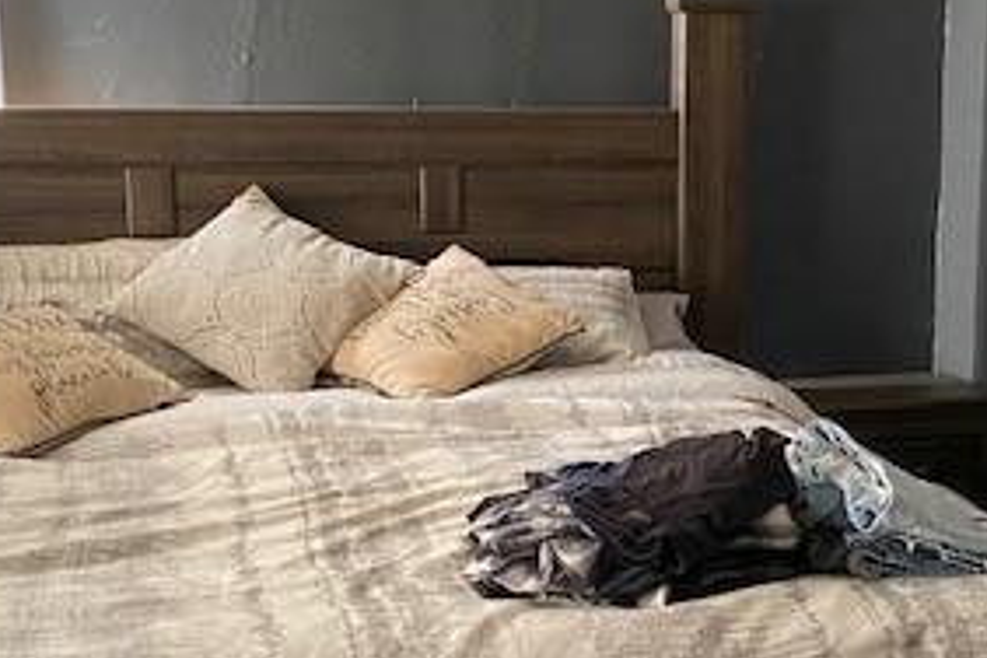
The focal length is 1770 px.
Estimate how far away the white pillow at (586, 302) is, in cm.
371.8
